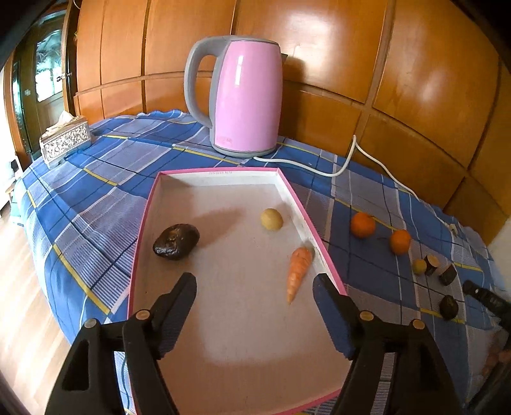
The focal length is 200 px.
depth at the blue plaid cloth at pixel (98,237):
19.6 centimeters
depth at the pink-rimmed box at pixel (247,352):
14.0 centimeters
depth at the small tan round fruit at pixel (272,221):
23.6 centimeters
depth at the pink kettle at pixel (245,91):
28.5 centimeters
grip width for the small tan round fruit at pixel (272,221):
2.7 centimeters
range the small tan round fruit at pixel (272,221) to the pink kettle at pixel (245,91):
23.2 centimeters
